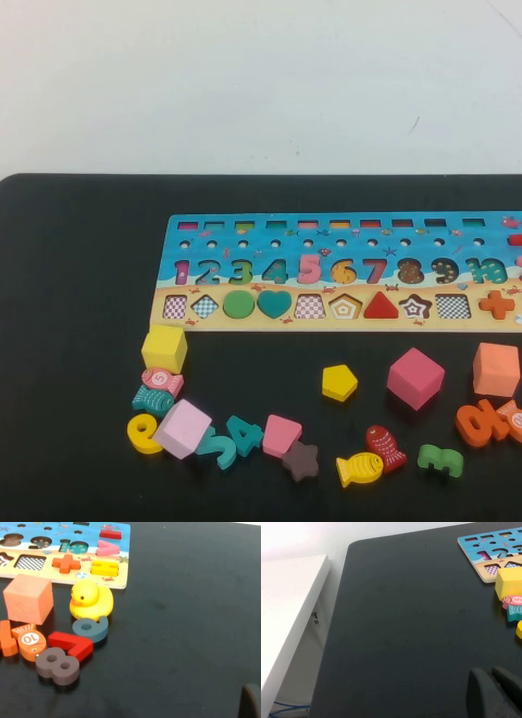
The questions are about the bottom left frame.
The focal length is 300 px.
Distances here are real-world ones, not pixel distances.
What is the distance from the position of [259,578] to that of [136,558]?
0.502ft

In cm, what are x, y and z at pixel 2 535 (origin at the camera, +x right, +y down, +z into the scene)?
(-15.2, -10.0, 37.2)

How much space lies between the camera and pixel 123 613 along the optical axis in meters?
0.302

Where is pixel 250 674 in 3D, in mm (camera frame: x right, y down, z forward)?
(102, 46, 259)

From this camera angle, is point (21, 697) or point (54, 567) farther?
point (54, 567)

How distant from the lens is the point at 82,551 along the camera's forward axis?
1.216 feet

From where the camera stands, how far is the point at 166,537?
0.430 m

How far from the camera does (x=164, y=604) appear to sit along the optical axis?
319mm

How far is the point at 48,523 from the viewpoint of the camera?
1.336 ft

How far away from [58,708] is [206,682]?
11.7cm

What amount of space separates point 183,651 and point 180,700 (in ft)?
0.172

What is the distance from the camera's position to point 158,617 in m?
0.301

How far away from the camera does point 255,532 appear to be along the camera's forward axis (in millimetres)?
474

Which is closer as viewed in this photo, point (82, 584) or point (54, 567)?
point (82, 584)

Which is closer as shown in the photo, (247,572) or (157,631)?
(157,631)

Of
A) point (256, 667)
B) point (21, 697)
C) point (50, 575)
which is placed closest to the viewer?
point (21, 697)

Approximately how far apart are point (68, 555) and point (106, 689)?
0.177 m

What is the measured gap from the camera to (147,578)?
0.350 metres

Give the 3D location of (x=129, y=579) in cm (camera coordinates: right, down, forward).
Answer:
(-0.1, -4.6, 34.7)

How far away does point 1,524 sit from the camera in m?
0.391

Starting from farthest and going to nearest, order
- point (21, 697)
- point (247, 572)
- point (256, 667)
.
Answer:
point (247, 572) → point (256, 667) → point (21, 697)

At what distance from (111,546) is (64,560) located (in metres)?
0.065

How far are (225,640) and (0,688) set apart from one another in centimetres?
19.6
